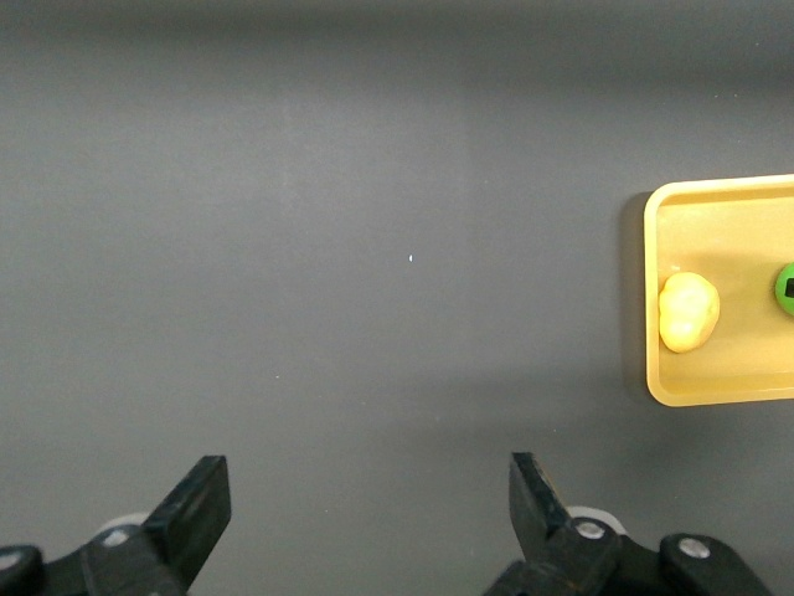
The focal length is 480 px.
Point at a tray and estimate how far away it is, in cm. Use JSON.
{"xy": [656, 371], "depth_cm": 57.0}
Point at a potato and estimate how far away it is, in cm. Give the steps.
Position in the image: (690, 312)
Edges: (689, 272), (689, 350)
Size in the image = 350 - 272 = 78 px
Actual size ≈ 9.0 cm
Distance = focal length * actual size / size in the image = 480 * 9.0 / 78 = 55.4 cm
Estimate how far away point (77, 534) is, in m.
0.61
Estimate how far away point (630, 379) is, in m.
0.60
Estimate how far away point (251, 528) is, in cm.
61.3
